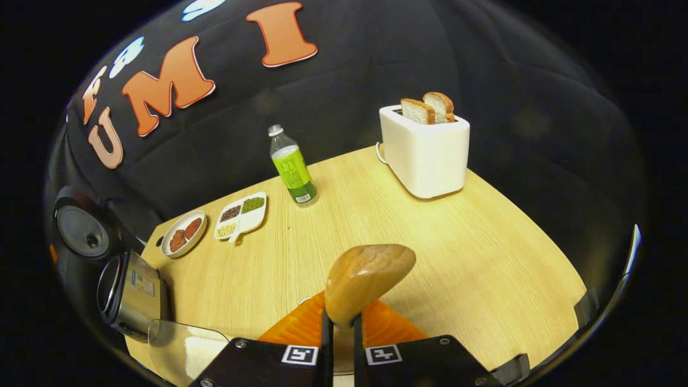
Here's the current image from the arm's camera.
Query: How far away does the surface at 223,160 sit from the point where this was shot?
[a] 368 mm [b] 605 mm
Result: [b] 605 mm
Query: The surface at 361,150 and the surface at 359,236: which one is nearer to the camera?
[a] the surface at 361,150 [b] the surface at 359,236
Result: [b] the surface at 359,236
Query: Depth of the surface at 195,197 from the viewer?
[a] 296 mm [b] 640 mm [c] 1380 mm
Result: [b] 640 mm
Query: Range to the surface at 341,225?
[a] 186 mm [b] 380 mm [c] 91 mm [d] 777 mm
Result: [b] 380 mm
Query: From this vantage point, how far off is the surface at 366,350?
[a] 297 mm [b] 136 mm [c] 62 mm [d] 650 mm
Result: [c] 62 mm
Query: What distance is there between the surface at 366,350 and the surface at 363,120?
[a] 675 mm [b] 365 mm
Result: [a] 675 mm
